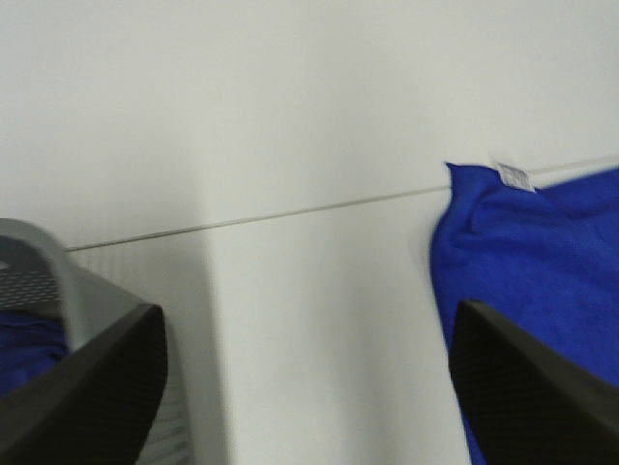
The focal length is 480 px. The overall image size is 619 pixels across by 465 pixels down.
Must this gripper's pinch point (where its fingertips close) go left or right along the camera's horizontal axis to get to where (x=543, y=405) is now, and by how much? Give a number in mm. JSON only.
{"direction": "right", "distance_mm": 39}

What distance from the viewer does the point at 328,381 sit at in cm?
39.6

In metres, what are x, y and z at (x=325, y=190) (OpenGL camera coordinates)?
(0.017, 0.020, -0.449)

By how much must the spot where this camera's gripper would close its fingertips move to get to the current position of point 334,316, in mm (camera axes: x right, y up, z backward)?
(23, -59, -291)

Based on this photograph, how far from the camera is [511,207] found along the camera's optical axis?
16.95 inches

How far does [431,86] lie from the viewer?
0.476 meters

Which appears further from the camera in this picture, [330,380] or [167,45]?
[167,45]

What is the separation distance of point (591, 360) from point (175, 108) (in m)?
0.437

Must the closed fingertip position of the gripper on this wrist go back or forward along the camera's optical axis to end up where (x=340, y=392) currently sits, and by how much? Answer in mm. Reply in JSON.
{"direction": "forward", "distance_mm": 272}

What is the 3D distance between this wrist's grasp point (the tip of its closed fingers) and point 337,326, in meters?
0.297

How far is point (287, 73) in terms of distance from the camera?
0.492 m

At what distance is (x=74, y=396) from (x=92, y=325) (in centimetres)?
18.9

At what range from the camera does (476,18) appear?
1.628ft

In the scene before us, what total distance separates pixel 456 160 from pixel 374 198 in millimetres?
85

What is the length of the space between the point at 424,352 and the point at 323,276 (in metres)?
0.105

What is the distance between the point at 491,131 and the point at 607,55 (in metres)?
0.144

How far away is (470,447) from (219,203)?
0.964 ft

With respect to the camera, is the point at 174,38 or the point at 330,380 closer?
the point at 330,380

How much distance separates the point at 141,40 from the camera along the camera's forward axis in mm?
516

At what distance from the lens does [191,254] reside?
43.7cm

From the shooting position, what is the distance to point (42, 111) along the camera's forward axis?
1.624 ft

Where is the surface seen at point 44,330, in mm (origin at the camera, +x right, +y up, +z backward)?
(-212, -96, -389)

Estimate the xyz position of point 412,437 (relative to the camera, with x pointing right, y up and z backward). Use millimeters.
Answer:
(83, -178, -380)

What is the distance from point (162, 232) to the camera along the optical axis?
17.57 inches
